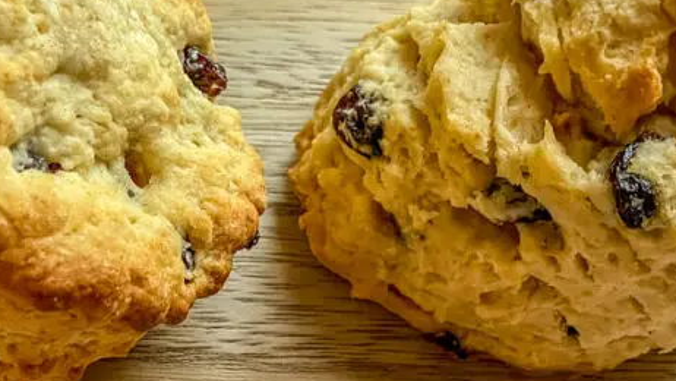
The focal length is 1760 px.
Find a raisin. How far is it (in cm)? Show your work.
Position in the image: (634, 186)
Edges: (632, 141), (635, 227)
Apparent size = √((635 − 632)² + (227 − 141)²) = 86 px
Physical size ≈ 1.1 cm
Depth = focal length × physical size ÷ apparent size = 1760 × 1.1 ÷ 86 = 22.5 cm
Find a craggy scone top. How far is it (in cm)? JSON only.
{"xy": [626, 119], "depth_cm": 21.7}
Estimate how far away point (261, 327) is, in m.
0.244
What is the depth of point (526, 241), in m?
0.223
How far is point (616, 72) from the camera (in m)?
0.215
